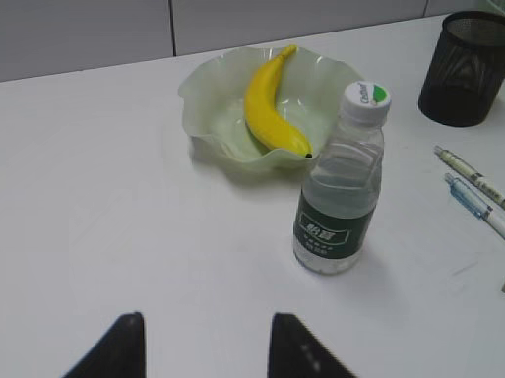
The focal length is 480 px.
To reach the banana, the pen holder at <465, 69> would have to move horizontally in the image, toward the left.
For the bottle to get to the pen holder at <465, 69>, it must be dragged across the image to the right.
toward the banana, the camera-relative depth direction for the bottle: farther
The way the bottle must go, vertically in the frame, to land at the banana is up.
versus the bottle, the pen holder at <465, 69> in camera depth: farther
